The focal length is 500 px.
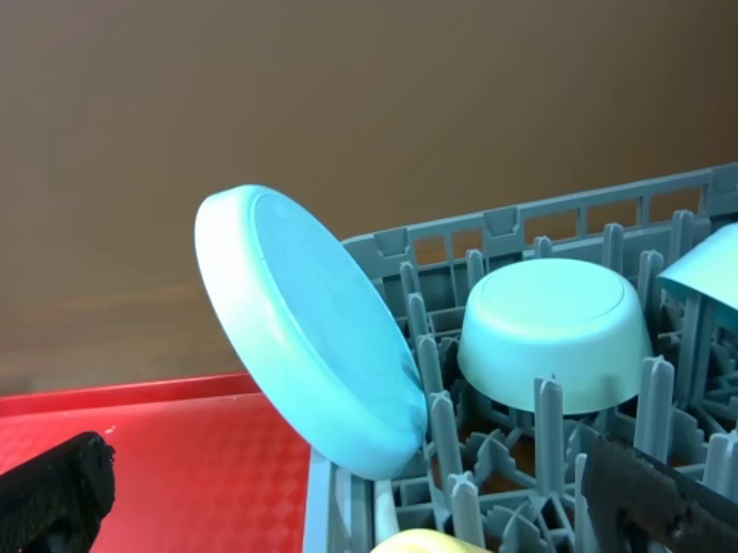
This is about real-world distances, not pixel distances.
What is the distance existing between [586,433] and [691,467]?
51 millimetres

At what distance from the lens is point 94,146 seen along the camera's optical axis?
60.6 cm

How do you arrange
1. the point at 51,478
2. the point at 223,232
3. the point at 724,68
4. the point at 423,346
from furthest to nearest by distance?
1. the point at 724,68
2. the point at 423,346
3. the point at 223,232
4. the point at 51,478

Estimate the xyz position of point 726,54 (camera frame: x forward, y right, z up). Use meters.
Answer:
(0.517, 0.362, 0.225)

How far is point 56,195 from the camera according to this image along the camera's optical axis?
64.0 cm

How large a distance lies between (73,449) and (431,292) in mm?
387

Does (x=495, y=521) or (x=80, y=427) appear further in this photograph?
(x=80, y=427)

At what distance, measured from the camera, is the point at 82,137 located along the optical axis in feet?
1.977

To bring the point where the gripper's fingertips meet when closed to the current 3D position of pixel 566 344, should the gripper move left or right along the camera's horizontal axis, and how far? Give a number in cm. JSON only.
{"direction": "right", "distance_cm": 11.0}

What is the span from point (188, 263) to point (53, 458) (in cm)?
62.7

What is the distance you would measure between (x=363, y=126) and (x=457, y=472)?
422mm

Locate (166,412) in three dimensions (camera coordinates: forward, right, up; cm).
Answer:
(42.3, -17.5, -11.8)

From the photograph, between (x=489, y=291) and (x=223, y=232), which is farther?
(x=489, y=291)

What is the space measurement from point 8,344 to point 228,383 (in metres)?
0.387

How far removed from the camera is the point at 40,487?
0.071m

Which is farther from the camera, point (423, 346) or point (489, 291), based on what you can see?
point (489, 291)

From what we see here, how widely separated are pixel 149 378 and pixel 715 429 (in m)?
0.457

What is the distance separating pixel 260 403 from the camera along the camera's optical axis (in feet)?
1.350

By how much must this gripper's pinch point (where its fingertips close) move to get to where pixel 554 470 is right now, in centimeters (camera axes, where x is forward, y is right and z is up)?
(16.6, 10.0, -6.6)

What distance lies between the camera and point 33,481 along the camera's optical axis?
70mm

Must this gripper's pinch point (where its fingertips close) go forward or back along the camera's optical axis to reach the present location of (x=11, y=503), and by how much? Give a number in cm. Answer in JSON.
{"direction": "back", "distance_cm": 3.0}

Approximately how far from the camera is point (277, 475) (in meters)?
0.340

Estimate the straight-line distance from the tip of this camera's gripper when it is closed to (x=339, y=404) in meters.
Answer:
0.103

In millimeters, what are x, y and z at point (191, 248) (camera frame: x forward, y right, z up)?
(659, -239, 38)

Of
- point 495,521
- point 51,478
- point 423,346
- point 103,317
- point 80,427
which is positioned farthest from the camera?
point 103,317

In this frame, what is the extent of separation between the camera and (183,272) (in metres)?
0.676

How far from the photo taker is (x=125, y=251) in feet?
2.193
